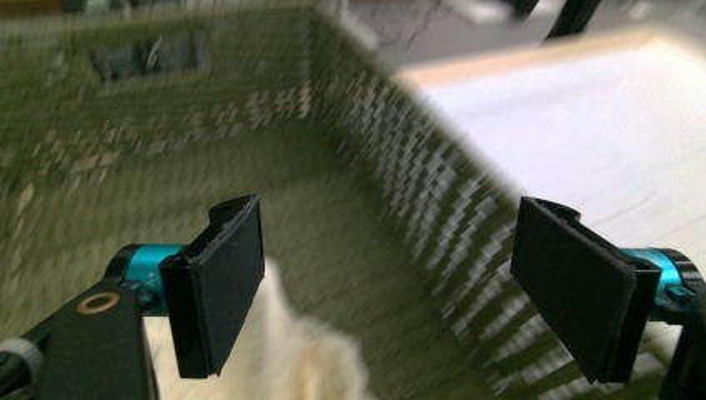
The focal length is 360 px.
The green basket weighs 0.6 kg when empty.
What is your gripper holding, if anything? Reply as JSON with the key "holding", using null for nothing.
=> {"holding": null}
Report the point-to-point distance between point (19, 175) and the cloth near (275, 354). Give it in cm. Digits only.
=> 24.7
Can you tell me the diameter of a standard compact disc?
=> A standard compact disc is 12 cm in diameter.
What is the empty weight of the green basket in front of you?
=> The green basket weighs 0.6 kg when empty.
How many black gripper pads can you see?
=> There are two black gripper pads.
Who is nearer to the camera, the cloth near (275, 354) or point (19, 175)?
=> cloth near (275, 354)
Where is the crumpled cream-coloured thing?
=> In the green basket
